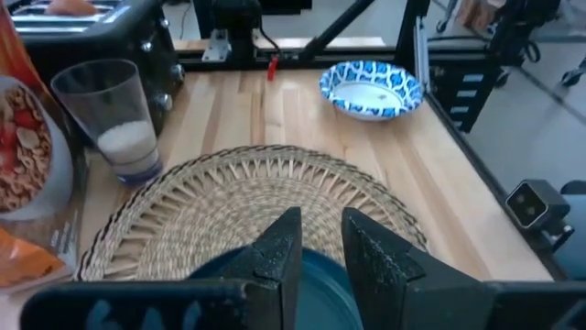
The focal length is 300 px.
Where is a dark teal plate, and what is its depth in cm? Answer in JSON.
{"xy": [326, 305], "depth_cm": 27.3}
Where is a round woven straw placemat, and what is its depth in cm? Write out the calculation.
Position in the image: (208, 206)
Endpoints: (108, 222), (393, 195)
Span in the image = √((393 − 108)² + (222 − 195)²) = 286 px
Actual span ≈ 35.0 cm
Depth = focal length × actual span ÷ span in the image = 300 × 35.0 ÷ 286 = 36.7 cm
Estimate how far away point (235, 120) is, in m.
0.514
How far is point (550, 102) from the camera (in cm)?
224.9
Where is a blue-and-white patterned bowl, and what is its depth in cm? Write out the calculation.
Position in the image: (371, 88)
Endpoints: (320, 90), (420, 90)
Span in the image = 420 − 320 = 100 px
Actual span ≈ 17.8 cm
Depth = focal length × actual span ÷ span in the image = 300 × 17.8 ÷ 100 = 53.4 cm
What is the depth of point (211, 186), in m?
0.394
